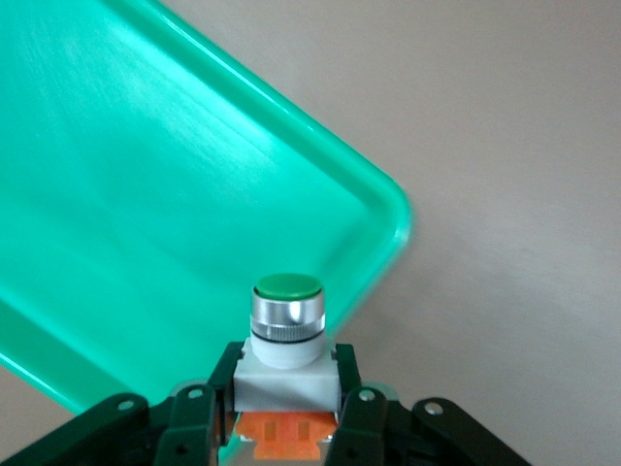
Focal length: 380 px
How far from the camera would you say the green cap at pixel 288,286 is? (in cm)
Its depth is about 13.5 cm.
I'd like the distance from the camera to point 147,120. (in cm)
Estimated at 23.9 cm.
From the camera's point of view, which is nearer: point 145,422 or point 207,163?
Point 145,422 sits closer.
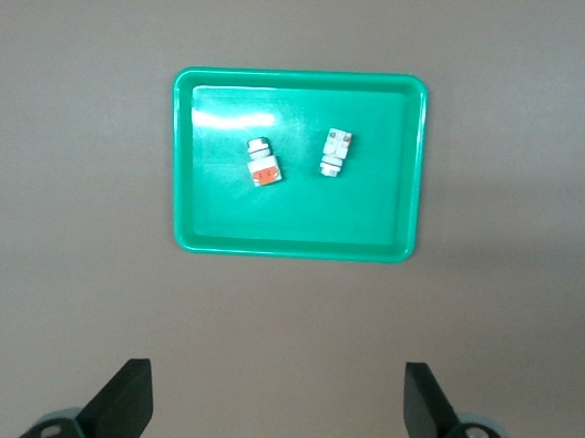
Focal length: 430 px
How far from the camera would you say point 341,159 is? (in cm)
Its depth is about 57.6 cm.
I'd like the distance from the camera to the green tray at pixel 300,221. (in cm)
Estimated at 62.1 cm.
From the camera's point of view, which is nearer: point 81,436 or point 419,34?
Point 81,436 sits closer.
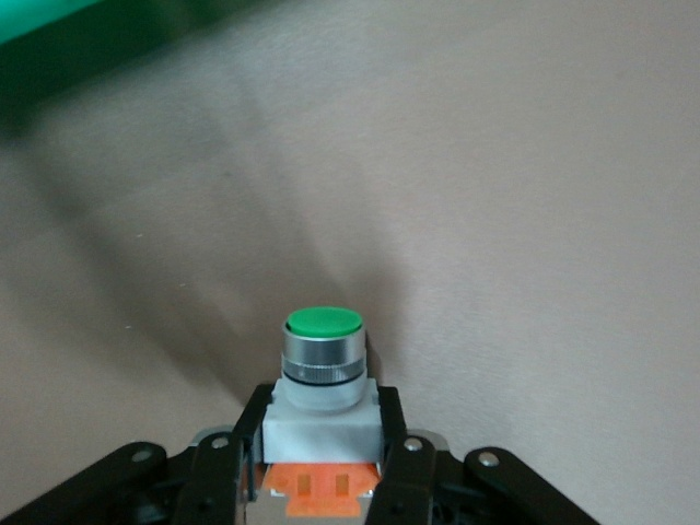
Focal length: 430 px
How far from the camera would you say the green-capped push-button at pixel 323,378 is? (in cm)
Its depth is about 12.6 cm.
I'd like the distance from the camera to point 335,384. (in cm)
Estimated at 12.7 cm.
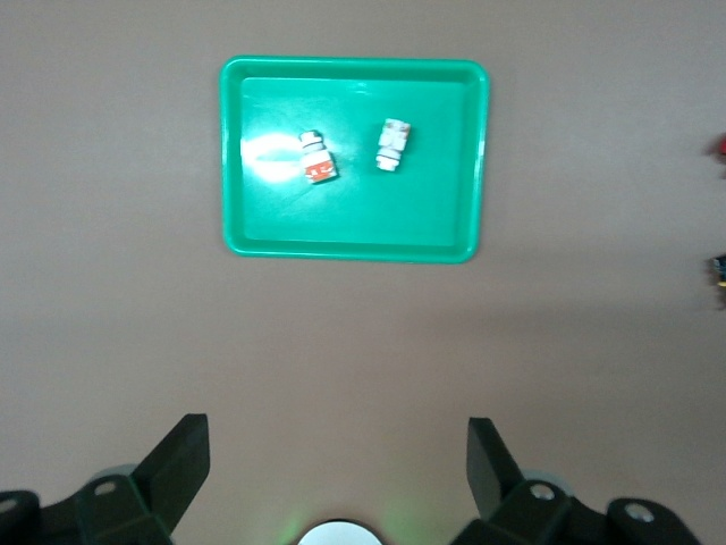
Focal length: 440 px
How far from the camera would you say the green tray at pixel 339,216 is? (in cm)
Its depth is about 60.2 cm.
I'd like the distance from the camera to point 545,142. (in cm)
Estimated at 57.5 cm.
